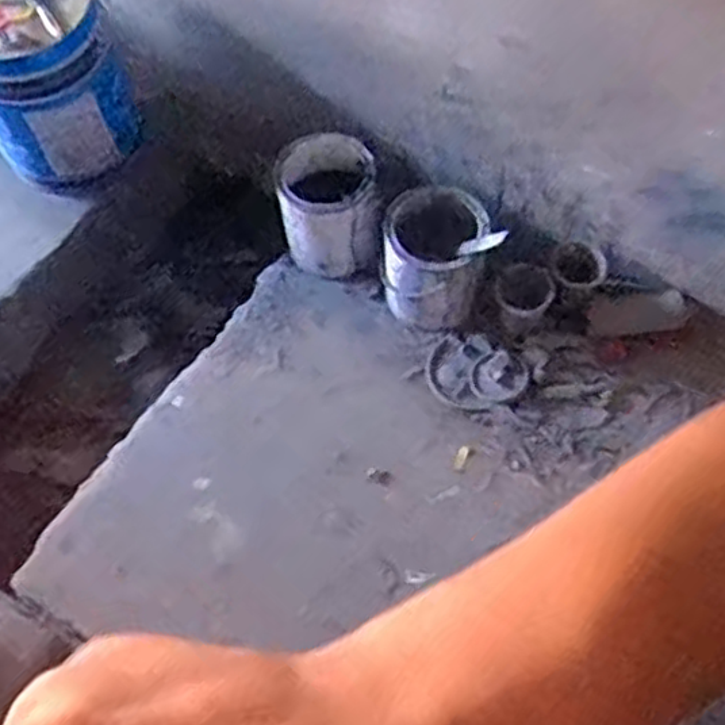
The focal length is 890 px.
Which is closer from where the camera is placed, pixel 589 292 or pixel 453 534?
pixel 453 534

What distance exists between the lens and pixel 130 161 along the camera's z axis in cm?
185.9

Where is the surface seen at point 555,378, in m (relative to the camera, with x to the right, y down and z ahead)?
(0.356, 0.029, 1.630)

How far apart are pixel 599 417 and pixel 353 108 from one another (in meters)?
0.773

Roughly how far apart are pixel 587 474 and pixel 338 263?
58.3cm

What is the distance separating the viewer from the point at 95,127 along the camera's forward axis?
1747 millimetres

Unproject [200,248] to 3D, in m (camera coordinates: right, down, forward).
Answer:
(-0.350, -0.248, 1.978)

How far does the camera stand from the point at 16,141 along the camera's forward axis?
5.688ft

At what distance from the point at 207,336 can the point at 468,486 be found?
0.760 meters

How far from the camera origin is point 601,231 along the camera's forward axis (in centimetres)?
169.9

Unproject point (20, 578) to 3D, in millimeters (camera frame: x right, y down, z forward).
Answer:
(-568, 360, 1524)

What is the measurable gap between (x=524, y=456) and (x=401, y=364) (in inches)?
10.85

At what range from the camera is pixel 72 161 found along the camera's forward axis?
1766 mm

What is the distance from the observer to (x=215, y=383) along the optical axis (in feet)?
5.262

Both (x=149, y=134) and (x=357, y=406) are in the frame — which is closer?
(x=357, y=406)

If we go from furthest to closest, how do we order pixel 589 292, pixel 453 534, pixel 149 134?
pixel 149 134, pixel 589 292, pixel 453 534

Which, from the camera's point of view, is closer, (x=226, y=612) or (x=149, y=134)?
(x=226, y=612)

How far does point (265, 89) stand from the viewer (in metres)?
1.860

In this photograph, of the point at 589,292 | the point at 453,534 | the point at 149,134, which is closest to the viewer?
the point at 453,534

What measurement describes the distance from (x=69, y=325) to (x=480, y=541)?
38.10 inches

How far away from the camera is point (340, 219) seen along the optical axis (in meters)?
1.564

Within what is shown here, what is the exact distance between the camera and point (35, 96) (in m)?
1.646

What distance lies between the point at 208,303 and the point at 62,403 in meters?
0.370
